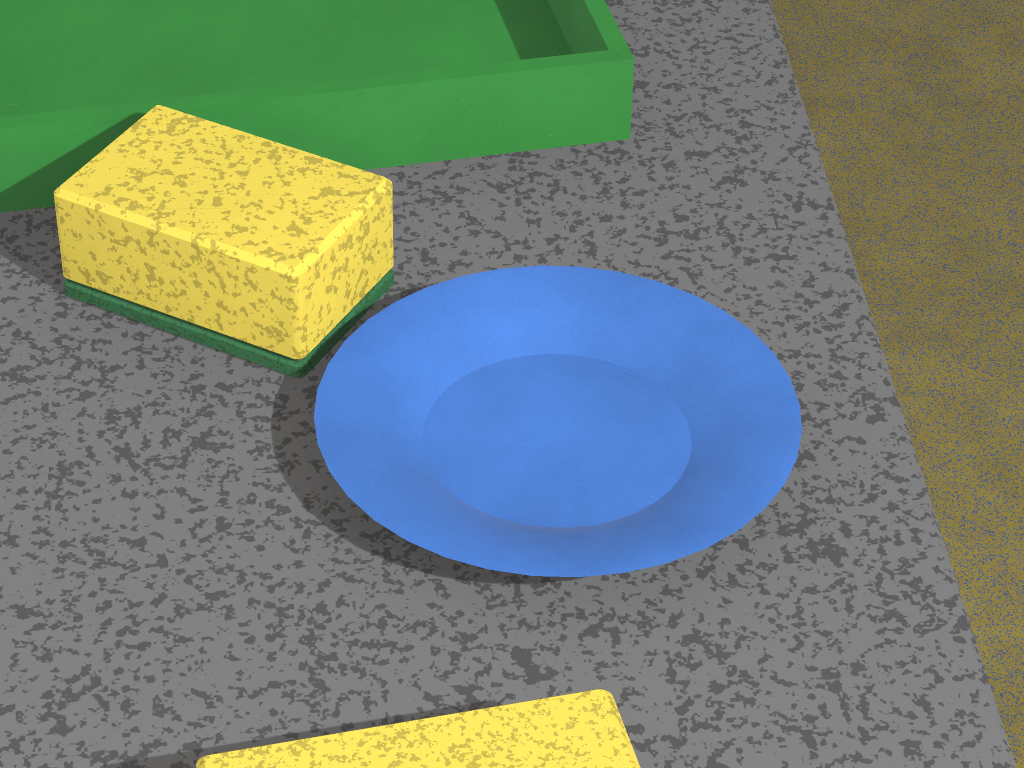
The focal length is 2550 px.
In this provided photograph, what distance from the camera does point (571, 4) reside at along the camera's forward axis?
899mm

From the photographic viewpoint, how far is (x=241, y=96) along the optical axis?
2.719 ft

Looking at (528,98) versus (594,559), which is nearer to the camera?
(594,559)

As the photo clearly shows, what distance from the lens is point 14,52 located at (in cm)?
90.2

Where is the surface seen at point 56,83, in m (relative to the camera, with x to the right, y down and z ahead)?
(-0.158, -0.104, 0.887)

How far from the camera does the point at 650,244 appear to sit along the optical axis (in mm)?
823

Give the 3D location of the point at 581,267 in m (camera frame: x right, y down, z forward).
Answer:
(0.021, -0.036, 0.789)

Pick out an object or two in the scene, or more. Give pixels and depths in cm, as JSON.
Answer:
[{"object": "plate", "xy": [557, 421], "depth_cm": 74.7}]

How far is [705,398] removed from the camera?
75.0 cm

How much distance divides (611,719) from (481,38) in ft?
1.19

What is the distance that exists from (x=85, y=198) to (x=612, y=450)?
17.7 centimetres

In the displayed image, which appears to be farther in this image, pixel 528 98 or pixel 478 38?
pixel 478 38

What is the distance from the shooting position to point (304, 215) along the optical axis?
0.76m

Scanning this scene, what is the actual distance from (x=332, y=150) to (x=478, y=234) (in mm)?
60

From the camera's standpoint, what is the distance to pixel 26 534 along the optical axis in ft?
2.33

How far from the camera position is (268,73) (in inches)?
35.20

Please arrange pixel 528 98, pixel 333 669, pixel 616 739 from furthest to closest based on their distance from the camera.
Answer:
pixel 528 98 → pixel 333 669 → pixel 616 739

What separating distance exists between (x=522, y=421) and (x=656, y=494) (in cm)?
4.9
